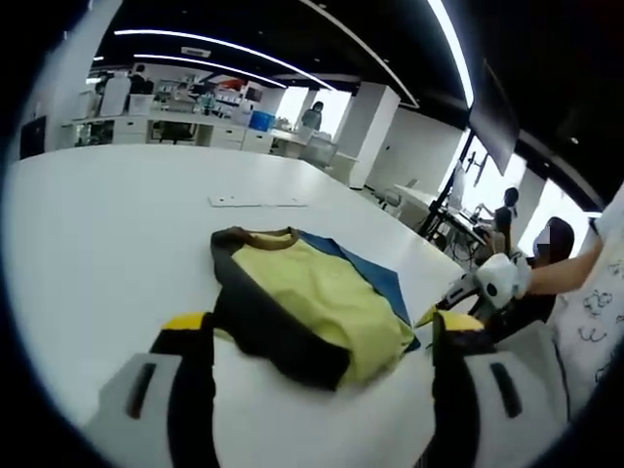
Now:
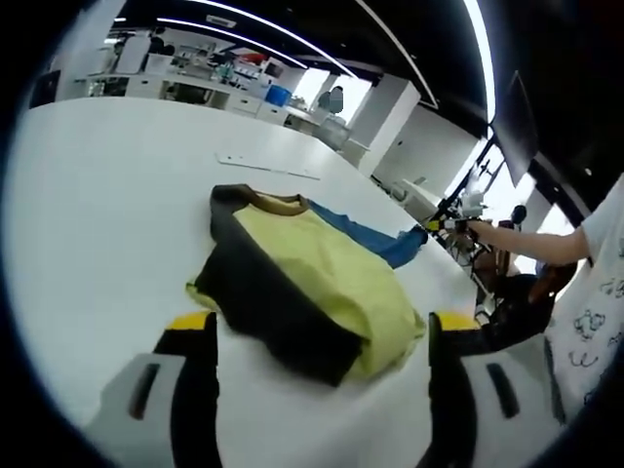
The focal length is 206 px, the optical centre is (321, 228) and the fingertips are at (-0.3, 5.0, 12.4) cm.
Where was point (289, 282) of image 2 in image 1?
[284, 312]
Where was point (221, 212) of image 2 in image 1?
[221, 256]
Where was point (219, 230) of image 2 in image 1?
[221, 274]
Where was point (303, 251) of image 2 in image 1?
[295, 281]
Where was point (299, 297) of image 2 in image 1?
[294, 325]
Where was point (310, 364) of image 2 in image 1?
[308, 374]
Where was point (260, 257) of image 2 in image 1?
[258, 293]
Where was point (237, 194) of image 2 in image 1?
[233, 237]
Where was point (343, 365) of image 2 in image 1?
[337, 373]
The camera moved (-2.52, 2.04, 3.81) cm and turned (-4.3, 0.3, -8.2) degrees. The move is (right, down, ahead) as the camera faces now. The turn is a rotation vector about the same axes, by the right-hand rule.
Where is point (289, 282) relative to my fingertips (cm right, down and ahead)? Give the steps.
In image 1: (284, 312)
Lens distortion: too large to triangulate
Estimated depth ≈ 18.0 cm
Right of the camera = (x - centre x) × depth / focal length = (289 - 321) × 18.0 / 206 = -2.8 cm
Down from the camera = (y - centre y) × depth / focal length = (282 - 228) × 18.0 / 206 = 4.7 cm
Offset = (right, down, depth) - fingertips = (-2.8, 4.7, 18.0) - (-0.3, 5.0, 12.4) = (-2.5, -0.3, 5.6) cm
Between the fingers? no
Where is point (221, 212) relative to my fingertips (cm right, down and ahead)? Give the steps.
In image 1: (221, 256)
Lens distortion: too large to triangulate
Estimated depth ≈ 24.1 cm
Right of the camera ≈ -12.7 cm
Down from the camera ≈ -2.2 cm
Offset = (right, down, depth) - fingertips = (-12.7, -2.2, 24.1) - (-0.3, 5.0, 12.4) = (-12.4, -7.2, 11.7) cm
Between the fingers? no
